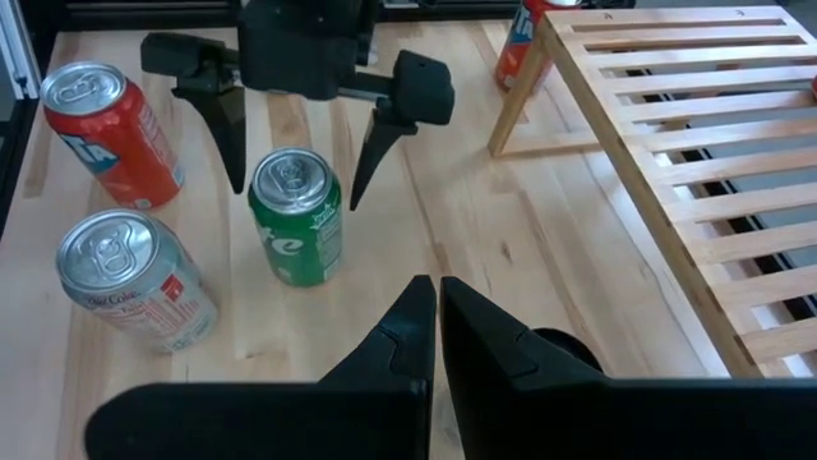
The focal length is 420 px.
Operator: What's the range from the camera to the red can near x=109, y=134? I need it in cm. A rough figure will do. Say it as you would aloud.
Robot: thirty centimetres
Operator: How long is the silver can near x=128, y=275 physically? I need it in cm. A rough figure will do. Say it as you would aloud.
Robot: twelve centimetres
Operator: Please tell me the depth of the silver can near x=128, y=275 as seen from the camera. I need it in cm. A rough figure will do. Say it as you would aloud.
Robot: twenty-four centimetres
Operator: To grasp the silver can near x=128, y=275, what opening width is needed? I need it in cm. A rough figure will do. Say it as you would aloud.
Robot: seven centimetres
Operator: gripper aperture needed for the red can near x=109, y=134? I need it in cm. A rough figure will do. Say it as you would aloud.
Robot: seven centimetres
